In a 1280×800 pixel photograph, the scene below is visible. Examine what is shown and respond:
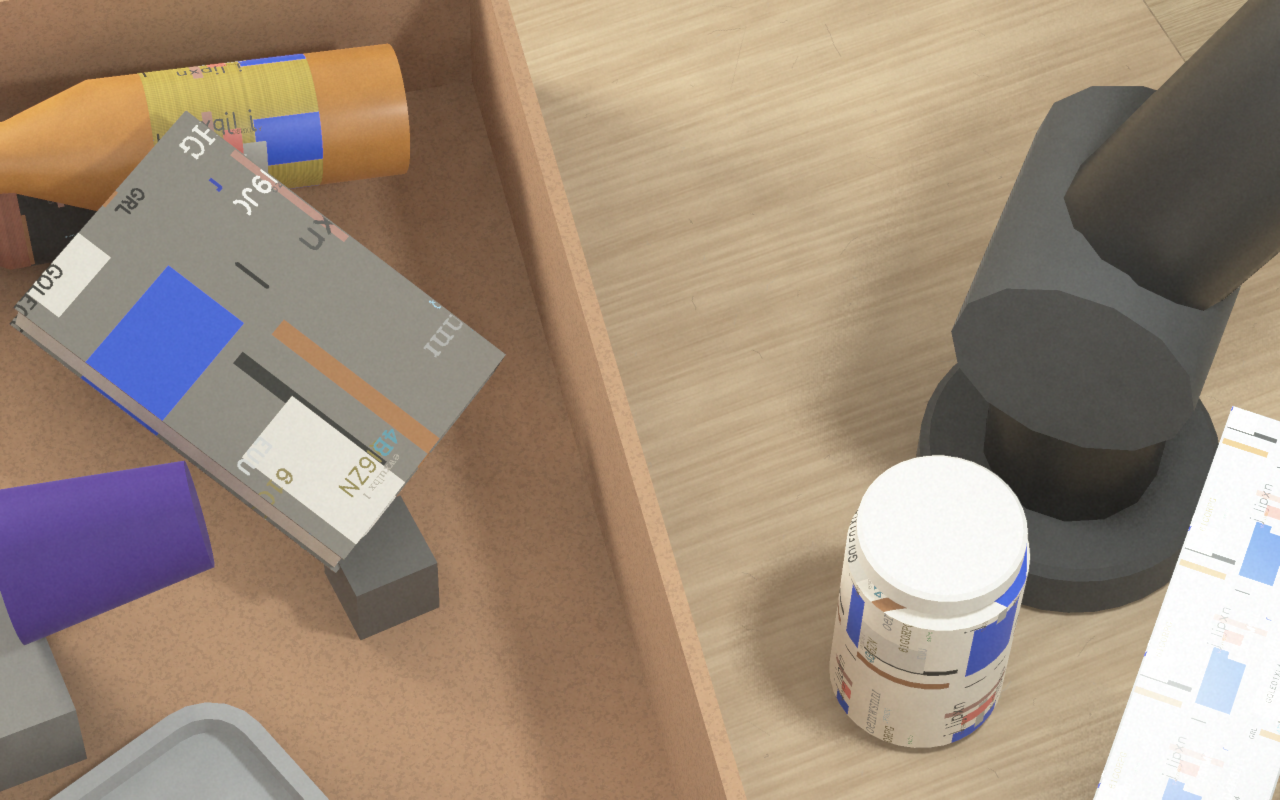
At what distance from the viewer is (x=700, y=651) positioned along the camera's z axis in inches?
54.70

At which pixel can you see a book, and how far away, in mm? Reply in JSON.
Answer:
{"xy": [257, 340], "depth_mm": 1502}

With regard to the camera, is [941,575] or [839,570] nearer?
[941,575]

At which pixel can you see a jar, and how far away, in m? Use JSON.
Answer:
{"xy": [929, 601], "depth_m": 1.399}

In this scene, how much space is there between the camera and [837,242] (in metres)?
1.650

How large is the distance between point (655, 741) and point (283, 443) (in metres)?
0.204

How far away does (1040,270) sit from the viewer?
4.521 ft

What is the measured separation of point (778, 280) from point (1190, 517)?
233 mm

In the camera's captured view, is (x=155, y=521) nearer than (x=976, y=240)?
Yes

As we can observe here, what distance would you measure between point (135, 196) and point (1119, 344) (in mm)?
433

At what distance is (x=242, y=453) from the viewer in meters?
1.484

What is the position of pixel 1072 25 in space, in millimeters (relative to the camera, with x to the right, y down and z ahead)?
(214, -185, 1727)

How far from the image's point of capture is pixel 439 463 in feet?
5.162

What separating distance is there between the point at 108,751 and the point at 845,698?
31.6 cm

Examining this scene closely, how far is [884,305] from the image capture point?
163.1 centimetres

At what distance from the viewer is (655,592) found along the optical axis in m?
1.432

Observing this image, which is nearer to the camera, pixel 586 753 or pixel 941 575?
pixel 941 575

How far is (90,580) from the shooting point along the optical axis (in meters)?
1.427

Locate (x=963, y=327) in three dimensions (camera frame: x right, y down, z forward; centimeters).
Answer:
(13.1, -2.9, 141.1)
